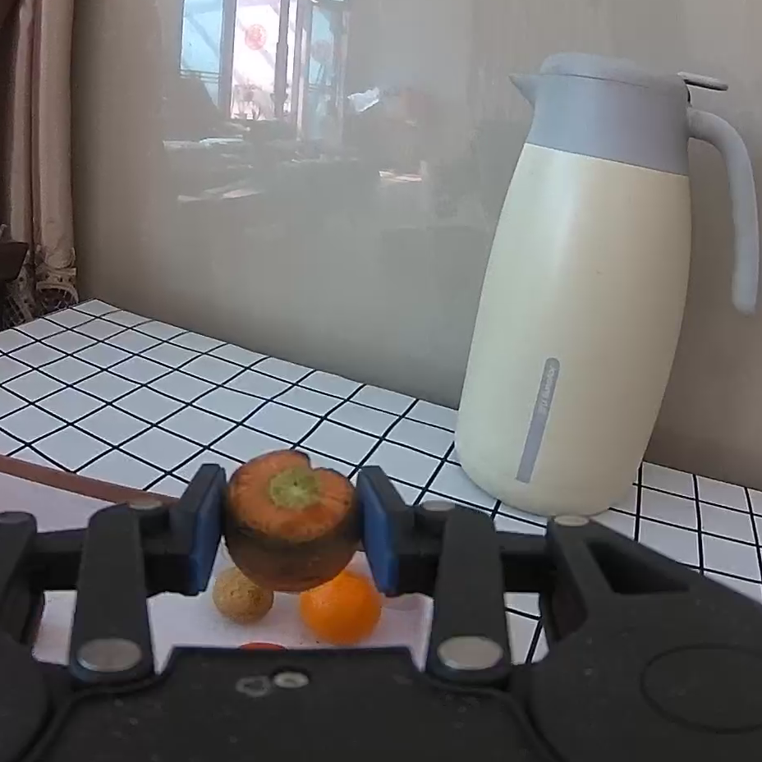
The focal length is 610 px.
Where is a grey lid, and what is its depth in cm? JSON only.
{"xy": [574, 64], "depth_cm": 28.7}
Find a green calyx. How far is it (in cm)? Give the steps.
Location: (291, 490)
Opposite edges: (268, 495), (317, 483)
Size in the image = √((317 - 268)² + (495 - 483)²) = 50 px
Physical size ≈ 1.1 cm
Depth = focal length × physical size / size in the image = 610 × 1.1 / 50 = 13.4 cm
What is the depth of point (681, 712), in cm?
4.1
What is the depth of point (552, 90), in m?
0.30
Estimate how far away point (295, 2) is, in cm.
48.9
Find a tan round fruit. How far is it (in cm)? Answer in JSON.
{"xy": [236, 594], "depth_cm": 25.5}
